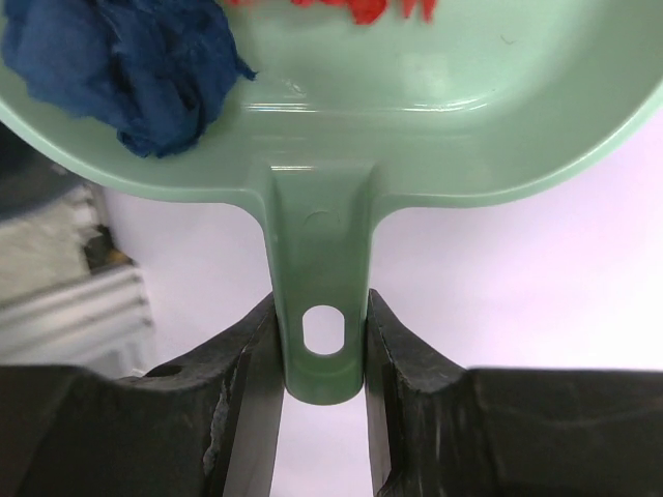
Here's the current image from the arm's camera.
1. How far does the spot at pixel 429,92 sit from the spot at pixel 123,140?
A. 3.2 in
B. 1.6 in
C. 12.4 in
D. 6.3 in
A
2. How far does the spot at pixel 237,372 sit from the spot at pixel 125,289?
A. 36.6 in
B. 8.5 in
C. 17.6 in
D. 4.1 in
C
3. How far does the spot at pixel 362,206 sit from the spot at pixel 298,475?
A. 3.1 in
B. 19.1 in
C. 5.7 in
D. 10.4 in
B
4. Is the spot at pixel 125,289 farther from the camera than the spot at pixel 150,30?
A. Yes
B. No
A
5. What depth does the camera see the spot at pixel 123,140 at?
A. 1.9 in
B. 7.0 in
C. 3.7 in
C
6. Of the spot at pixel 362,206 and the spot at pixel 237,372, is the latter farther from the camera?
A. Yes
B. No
B
